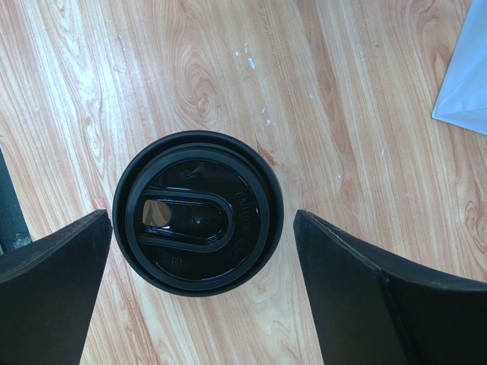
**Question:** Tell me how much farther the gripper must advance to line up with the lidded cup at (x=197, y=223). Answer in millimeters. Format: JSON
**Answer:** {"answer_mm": 6}

